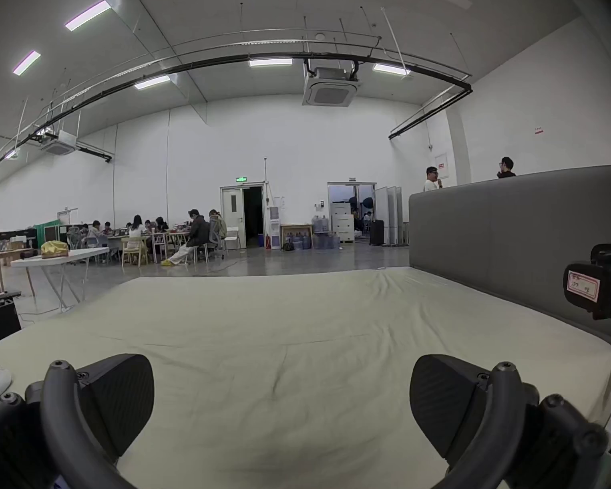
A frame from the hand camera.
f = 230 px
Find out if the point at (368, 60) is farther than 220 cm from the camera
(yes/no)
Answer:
yes
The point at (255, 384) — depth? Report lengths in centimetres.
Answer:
42.4 cm
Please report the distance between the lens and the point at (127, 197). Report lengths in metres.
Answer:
6.409 m
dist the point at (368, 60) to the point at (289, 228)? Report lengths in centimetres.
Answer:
494.3 cm
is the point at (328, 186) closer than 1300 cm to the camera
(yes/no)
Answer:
yes
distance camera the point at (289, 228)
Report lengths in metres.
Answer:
6.843 m
